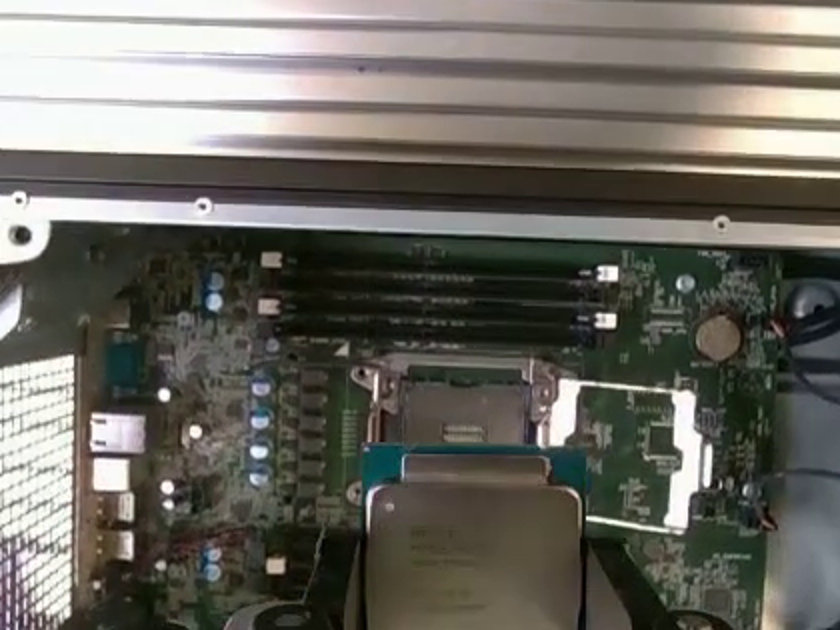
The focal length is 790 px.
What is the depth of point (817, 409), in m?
0.380
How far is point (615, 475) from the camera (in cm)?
36.6
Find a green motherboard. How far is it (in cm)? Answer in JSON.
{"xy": [257, 349], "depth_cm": 36.2}
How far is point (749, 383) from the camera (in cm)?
36.5
